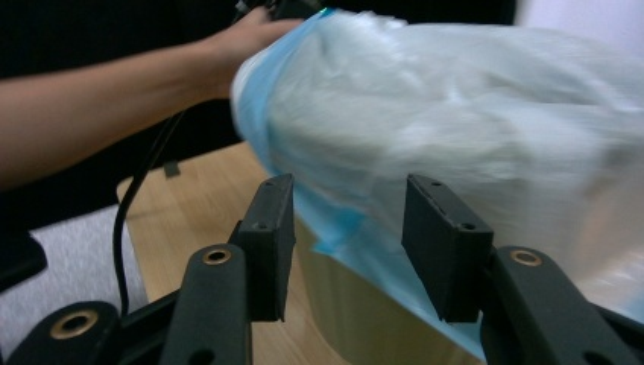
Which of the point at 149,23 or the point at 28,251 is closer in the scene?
the point at 28,251

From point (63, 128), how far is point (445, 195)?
12.39 inches

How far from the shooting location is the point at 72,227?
4.620 feet

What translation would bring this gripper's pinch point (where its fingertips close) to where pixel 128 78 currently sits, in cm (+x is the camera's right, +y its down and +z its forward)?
(-17.4, -9.5, 16.9)

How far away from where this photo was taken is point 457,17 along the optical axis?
54.61 inches

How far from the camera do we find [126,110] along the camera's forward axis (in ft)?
0.94

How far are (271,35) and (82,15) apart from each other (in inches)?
36.31

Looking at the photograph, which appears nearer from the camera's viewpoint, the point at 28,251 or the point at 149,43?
the point at 28,251

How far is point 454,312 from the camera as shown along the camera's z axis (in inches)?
2.96

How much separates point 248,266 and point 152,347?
0.076ft

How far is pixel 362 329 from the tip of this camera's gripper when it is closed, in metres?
0.13

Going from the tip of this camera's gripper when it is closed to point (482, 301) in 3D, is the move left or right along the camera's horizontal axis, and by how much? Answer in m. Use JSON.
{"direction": "right", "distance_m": 0.026}

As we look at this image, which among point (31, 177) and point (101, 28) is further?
point (101, 28)

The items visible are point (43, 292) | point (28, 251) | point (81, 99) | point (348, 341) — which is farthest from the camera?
point (43, 292)

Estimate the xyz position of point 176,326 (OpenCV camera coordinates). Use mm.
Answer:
(-23, 23, 52)

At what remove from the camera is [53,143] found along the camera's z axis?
0.904ft

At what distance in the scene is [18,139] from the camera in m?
0.26

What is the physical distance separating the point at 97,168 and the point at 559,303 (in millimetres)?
1364

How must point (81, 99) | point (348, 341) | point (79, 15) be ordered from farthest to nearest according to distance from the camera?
1. point (79, 15)
2. point (81, 99)
3. point (348, 341)

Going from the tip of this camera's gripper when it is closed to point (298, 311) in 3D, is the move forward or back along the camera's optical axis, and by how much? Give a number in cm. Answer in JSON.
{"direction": "forward", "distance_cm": 17.5}

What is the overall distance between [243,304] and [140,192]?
47.4 cm

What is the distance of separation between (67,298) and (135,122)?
1165 millimetres

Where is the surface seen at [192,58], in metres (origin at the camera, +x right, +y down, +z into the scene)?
(-0.113, -0.108, 0.288)

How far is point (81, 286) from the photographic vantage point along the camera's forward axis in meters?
1.15

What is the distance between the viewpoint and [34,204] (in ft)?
3.66

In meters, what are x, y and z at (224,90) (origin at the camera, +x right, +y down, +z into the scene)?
(-0.092, -0.086, 0.312)

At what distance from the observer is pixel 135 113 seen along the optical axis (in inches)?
11.45
